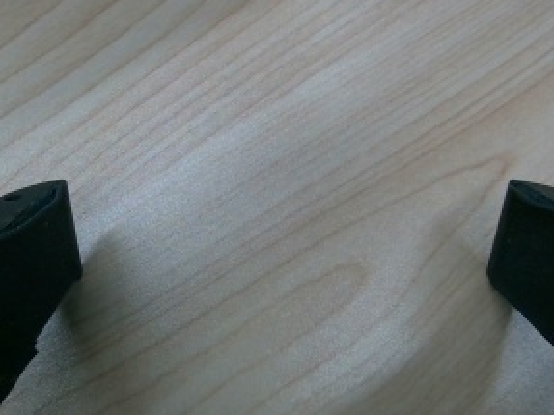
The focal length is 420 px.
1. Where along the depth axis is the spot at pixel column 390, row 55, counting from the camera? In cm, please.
The depth is 12.3cm.
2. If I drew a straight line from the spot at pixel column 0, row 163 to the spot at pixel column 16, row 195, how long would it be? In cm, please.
About 3.7cm, straight-line.
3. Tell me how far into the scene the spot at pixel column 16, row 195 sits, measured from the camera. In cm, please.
The depth is 7.5cm.
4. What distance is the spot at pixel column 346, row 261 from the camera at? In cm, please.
Approximately 10.0cm.
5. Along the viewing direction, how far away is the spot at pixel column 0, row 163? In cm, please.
Its depth is about 10.3cm.
